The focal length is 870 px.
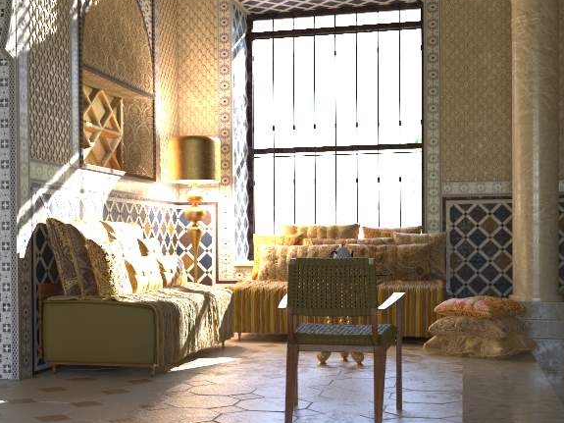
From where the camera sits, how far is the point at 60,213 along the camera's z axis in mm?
9245

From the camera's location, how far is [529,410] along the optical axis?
6.77 m

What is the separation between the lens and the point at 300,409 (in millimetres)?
6790

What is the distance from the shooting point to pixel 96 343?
27.7 feet

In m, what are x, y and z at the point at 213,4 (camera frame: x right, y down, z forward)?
(-1.04, -3.10, 13.19)

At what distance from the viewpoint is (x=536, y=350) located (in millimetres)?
10836

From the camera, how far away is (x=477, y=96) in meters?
12.4

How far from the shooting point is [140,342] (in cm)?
837

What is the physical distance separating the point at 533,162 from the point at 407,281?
2206 mm

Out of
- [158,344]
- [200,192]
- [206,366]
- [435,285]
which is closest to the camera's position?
[158,344]

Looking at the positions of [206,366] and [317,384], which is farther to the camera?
[206,366]

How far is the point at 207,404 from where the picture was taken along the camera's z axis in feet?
22.9

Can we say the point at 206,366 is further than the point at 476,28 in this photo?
No

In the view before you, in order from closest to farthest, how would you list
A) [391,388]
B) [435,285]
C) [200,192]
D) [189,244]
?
[391,388] → [435,285] → [200,192] → [189,244]

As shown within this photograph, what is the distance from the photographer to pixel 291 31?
13902mm

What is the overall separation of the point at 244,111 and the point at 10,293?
20.8ft

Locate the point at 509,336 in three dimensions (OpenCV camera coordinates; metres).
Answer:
(2.62, 1.44, 10.07)

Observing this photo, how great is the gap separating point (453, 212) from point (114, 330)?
5775mm

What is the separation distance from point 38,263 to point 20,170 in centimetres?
99

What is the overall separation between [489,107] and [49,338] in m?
6.97

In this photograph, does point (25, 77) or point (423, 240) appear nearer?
point (25, 77)

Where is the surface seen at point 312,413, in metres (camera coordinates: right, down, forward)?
(0.23, 1.55, 6.62)

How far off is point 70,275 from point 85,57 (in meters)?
2.67
